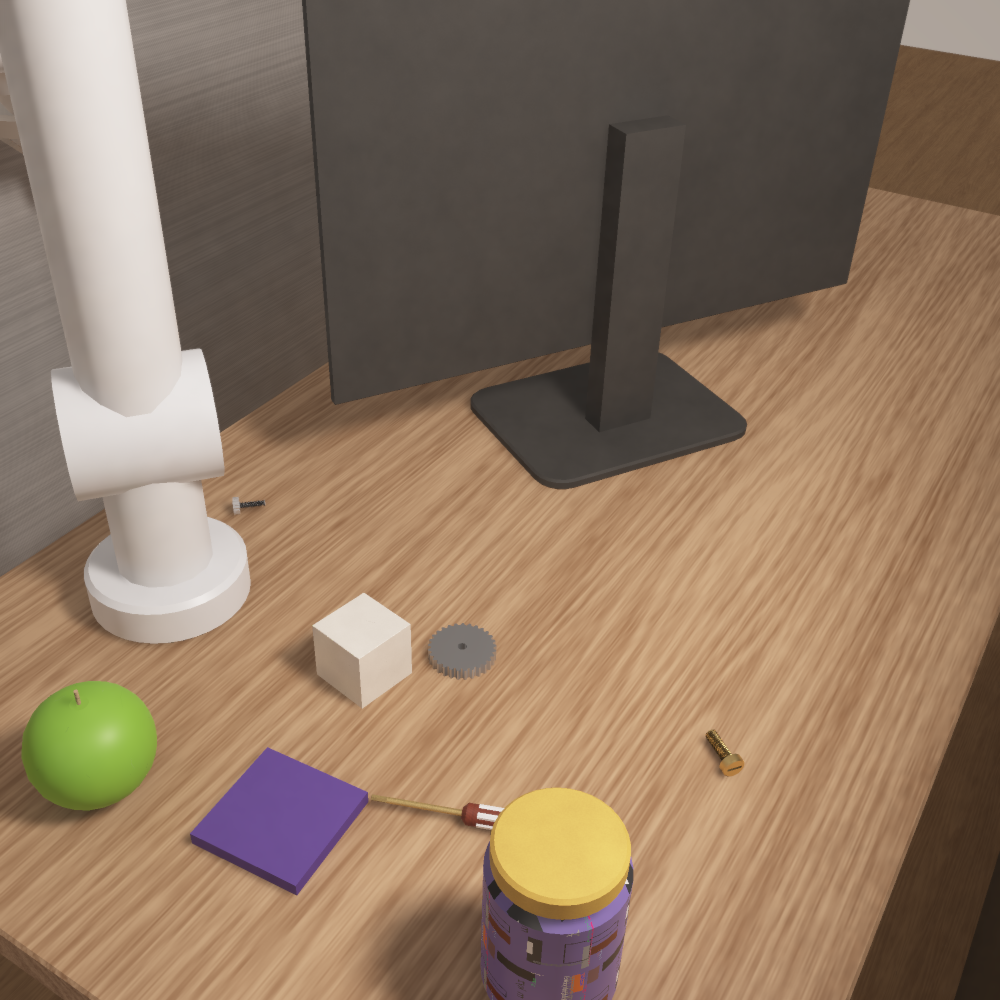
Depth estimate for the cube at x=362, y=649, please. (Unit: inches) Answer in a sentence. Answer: The cube at x=362, y=649 sits about 29.2 inches away.
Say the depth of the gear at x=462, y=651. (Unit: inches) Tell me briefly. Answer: Around 31.4 inches.
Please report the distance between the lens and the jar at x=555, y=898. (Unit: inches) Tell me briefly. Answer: Roughly 20.5 inches.
